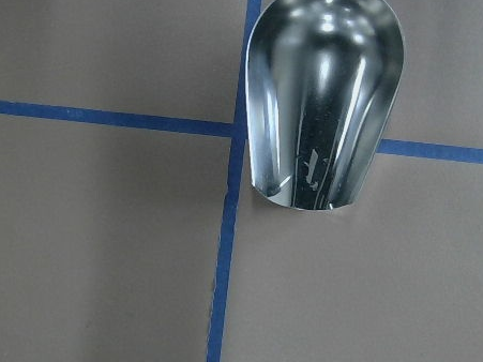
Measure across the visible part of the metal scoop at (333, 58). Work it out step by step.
Physical size ≈ 9.7 cm
Opposite edges: (245, 58), (403, 58)
Size in pixels = 403 - 245 = 158 px
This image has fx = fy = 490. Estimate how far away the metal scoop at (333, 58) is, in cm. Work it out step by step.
Depth = focal length × physical size / size in pixels = 490 × 9.7 / 158 = 30.1 cm
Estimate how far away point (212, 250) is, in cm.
35.0
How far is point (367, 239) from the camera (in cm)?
34.1
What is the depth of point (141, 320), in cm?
35.4
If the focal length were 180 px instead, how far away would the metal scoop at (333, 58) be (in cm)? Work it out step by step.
Depth = focal length × physical size / size in pixels = 180 × 9.7 / 158 = 11.1 cm
